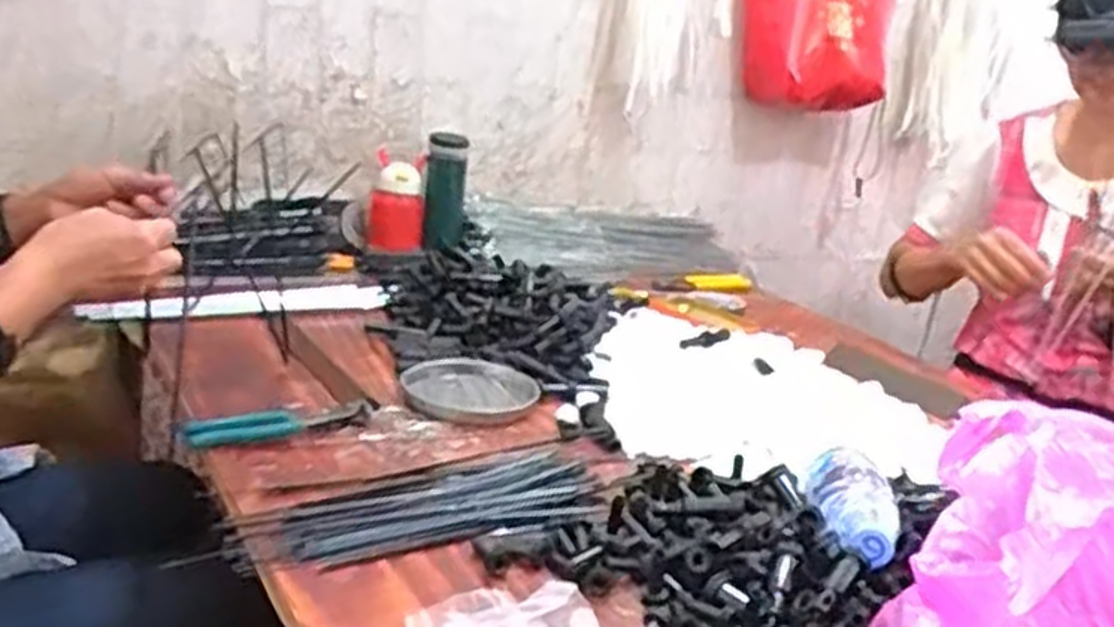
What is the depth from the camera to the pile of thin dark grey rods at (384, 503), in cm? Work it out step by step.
Edges: (209, 553), (600, 478)
Actual size parallel to the image plane ≈ 31.3 cm
Size in pixels = sqrt((600 - 209)^2 + (553 - 478)^2) = 398 px
Focal length ≈ 1050 px
Distance from the camera = focal length * actual size / size in pixels = 1050 * 31.3 / 398 = 82.6 cm
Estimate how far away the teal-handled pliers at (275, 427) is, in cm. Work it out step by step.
Edges: (179, 436), (369, 413)
Actual size parallel to the image plane ≈ 17.4 cm
Size in pixels = sqrt((369 - 179)^2 + (436 - 413)^2) = 191 px
Distance from the camera = focal length * actual size / size in pixels = 1050 * 17.4 / 191 = 95.7 cm
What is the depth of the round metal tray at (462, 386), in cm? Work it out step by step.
Edges: (398, 382), (539, 399)
Actual size parallel to the image plane ≈ 14.5 cm
Size in pixels = sqrt((539 - 398)^2 + (399 - 382)^2) = 142 px
Distance from the camera = focal length * actual size / size in pixels = 1050 * 14.5 / 142 = 107.2 cm
